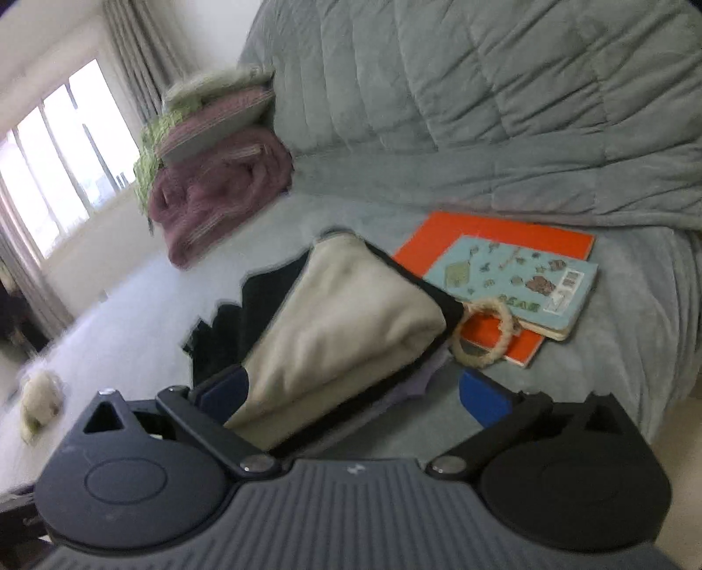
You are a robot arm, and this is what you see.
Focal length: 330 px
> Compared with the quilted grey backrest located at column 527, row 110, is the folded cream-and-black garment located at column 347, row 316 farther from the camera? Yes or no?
No
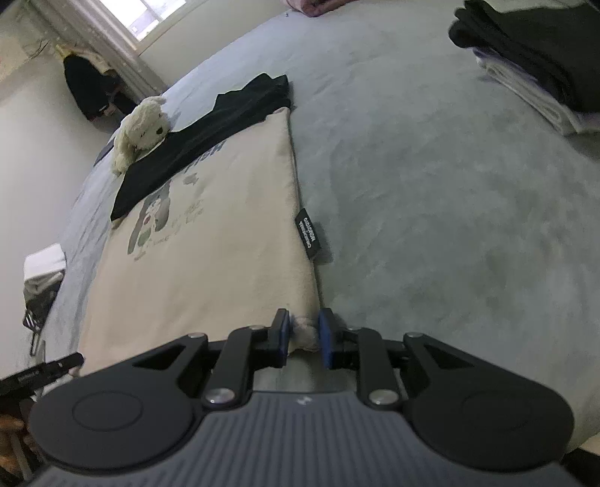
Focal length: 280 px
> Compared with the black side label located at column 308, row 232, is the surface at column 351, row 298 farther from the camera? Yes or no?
No
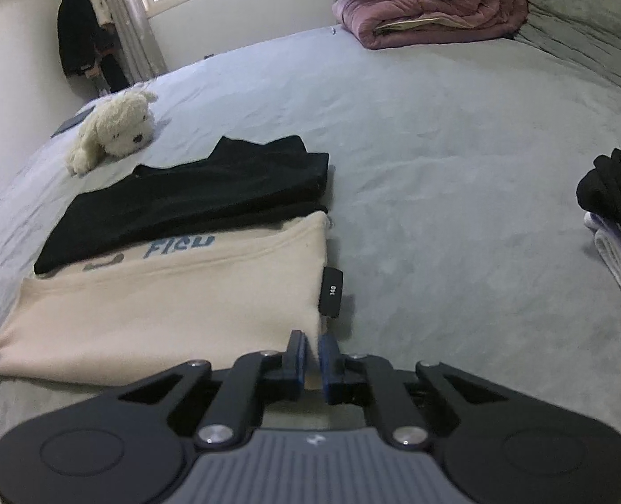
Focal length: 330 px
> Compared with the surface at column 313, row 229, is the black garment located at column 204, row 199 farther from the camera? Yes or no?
Yes
